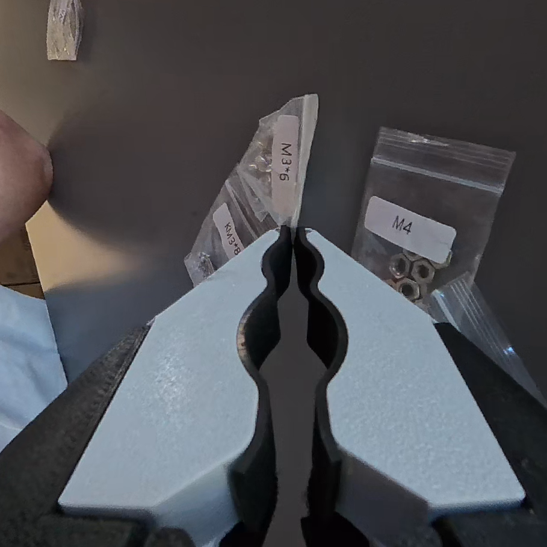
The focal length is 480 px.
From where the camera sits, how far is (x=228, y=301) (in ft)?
0.338

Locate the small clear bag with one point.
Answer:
[285,162]

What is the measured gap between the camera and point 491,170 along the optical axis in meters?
0.118

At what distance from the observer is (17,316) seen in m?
0.374

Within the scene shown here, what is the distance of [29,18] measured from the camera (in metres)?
0.374

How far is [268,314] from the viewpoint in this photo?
4.23 inches

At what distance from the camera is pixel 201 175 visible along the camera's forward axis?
217mm

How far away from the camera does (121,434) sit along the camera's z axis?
0.075 m

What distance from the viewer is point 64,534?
0.063 meters
